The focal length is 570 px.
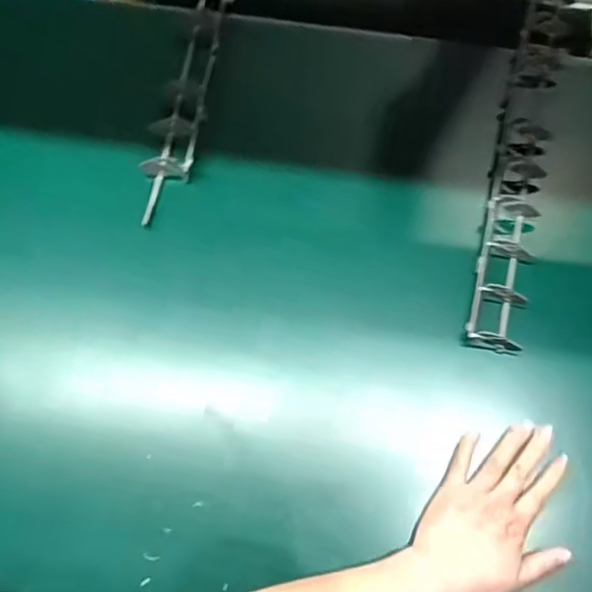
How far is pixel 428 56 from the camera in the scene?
1.942 ft

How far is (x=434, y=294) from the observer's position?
55.4cm

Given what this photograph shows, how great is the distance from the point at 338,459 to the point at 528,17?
1.671 feet

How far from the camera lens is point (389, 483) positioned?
517 mm

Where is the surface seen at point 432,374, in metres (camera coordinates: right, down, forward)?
(0.137, 0.079, 0.545)

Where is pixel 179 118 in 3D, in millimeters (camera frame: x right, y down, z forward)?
(-111, -176, 624)

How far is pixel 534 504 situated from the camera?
42.4 centimetres

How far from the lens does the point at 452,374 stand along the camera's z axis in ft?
1.766

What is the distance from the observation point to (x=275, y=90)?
612mm

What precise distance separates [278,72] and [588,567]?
55.3 centimetres

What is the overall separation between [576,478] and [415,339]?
0.197 m

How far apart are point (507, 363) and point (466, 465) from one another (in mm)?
121

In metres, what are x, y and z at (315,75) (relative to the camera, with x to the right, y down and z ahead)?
(0.026, -0.222, 0.611)

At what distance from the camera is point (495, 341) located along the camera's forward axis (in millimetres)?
485

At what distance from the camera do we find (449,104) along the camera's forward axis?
593 mm

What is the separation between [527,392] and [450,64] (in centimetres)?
34.0

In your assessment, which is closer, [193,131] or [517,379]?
[517,379]

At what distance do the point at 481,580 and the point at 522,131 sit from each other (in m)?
0.439

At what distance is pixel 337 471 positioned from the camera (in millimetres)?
522
